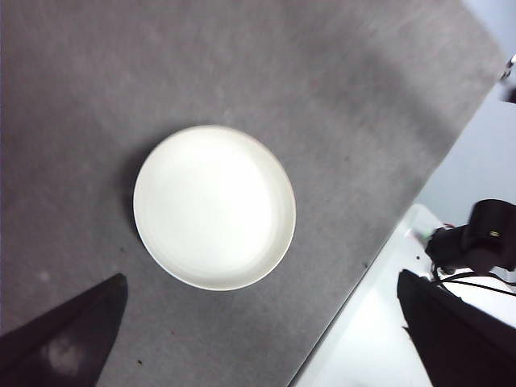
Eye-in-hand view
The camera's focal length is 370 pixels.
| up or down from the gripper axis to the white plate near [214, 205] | down |
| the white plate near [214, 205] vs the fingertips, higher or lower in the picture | higher |
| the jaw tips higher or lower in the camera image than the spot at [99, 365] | higher |
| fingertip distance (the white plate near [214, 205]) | 35.2 cm |
